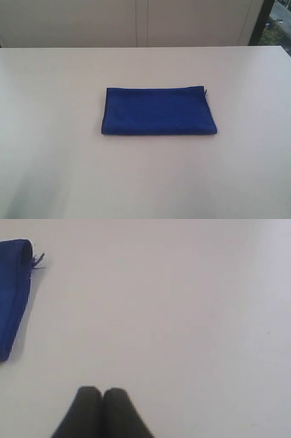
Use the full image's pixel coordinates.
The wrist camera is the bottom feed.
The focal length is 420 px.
Operator: Depth to point column 289, row 338, please. No need to be exact.
Robot: Roughly 16 inches
Operator: Given point column 248, row 386 and point column 237, row 311, return the one farther from the camera.
Robot: Point column 237, row 311
Operator: what's the real distance point column 52, row 426 to point column 237, row 311
No need to be exact.
Robot: Roughly 9 inches
Operator: Compare point column 72, row 228 with point column 275, row 386: which one is closer to the camera?
Robot: Point column 275, row 386
Operator: In this picture, how far from the camera is point column 52, row 426? No need to be exact.
Robot: Roughly 12 inches
Operator: How far is point column 40, row 271 from me, looking through this camera? No need to be exact.
Robot: Roughly 18 inches
